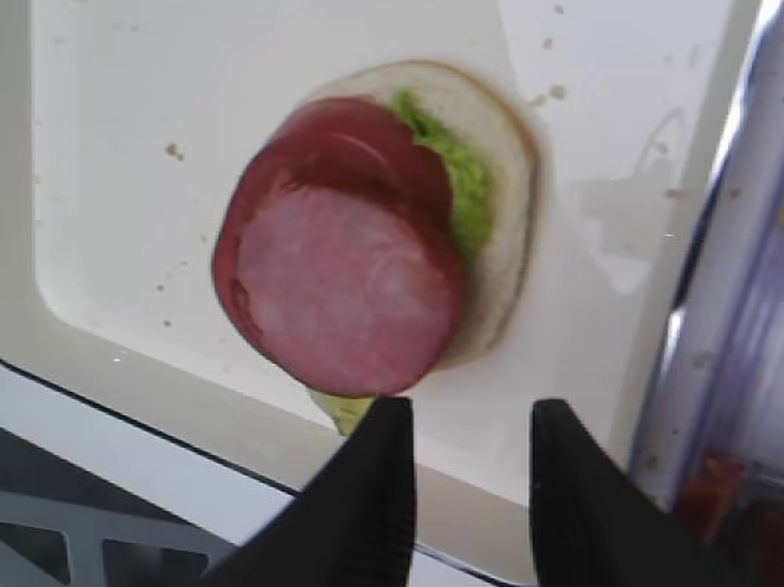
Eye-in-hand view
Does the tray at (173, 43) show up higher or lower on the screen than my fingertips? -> The tray at (173, 43) is higher in the image.
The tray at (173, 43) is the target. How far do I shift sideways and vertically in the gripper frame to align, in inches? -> Move the gripper 3.8 in left and 2.1 in up.
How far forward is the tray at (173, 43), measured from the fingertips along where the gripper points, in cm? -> It's 14.4 cm.
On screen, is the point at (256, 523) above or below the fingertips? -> The point at (256, 523) appears below the fingertips in the picture.
